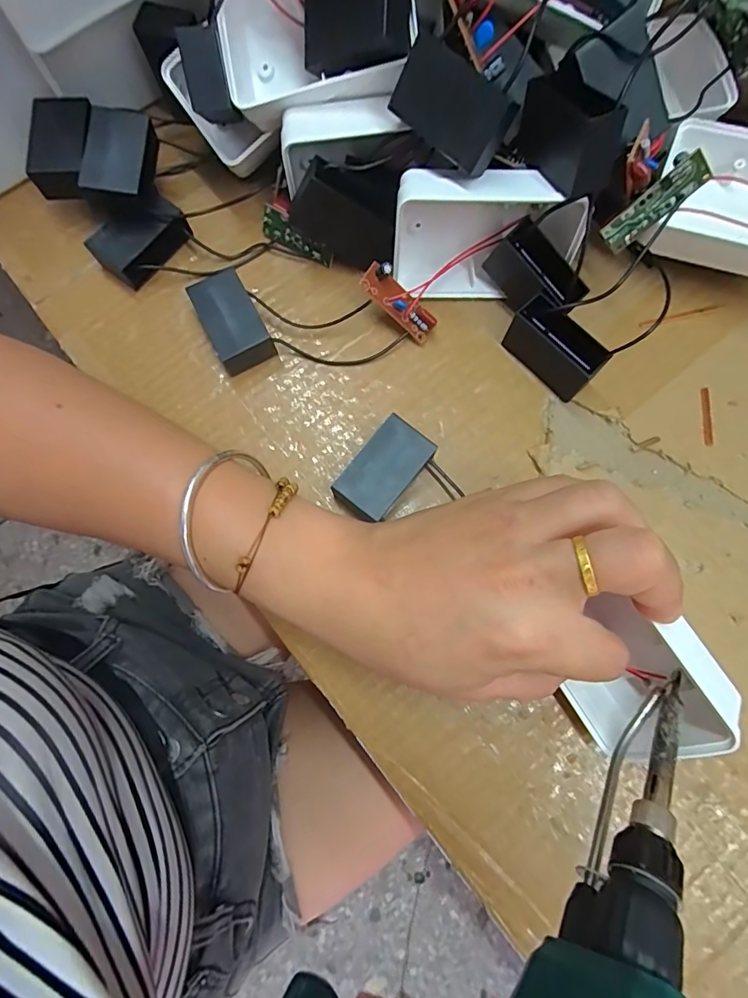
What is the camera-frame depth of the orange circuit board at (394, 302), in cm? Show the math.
Opposite edges: (368, 268), (428, 337)
Actual size across the view ~ 4.7 cm
Size in the image = sqrt((428 - 368)**2 + (337 - 268)**2) = 91 px
Focal length ~ 470 px
Distance from the camera = focal length * actual size / size in the image = 470 * 4.7 / 91 = 24.3 cm
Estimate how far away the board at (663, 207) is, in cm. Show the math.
Opposite edges: (608, 247), (706, 159)
Actual size across the view ~ 6.1 cm
Size in the image = sqrt((706 - 608)**2 + (247 - 159)**2) = 132 px
Distance from the camera = focal length * actual size / size in the image = 470 * 6.1 / 132 = 21.7 cm
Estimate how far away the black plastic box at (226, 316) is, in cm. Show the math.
Opposite edges: (207, 277), (254, 367)
Actual size across the view ~ 5.3 cm
Size in the image = sqrt((254 - 207)**2 + (367 - 277)**2) = 102 px
Distance from the camera = focal length * actual size / size in the image = 470 * 5.3 / 102 = 24.4 cm
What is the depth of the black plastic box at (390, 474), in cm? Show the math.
Opposite edges: (416, 430), (350, 512)
Actual size across the view ~ 5.2 cm
Size in the image = sqrt((416 - 350)**2 + (512 - 430)**2) = 105 px
Distance from the camera = focal length * actual size / size in the image = 470 * 5.2 / 105 = 23.3 cm
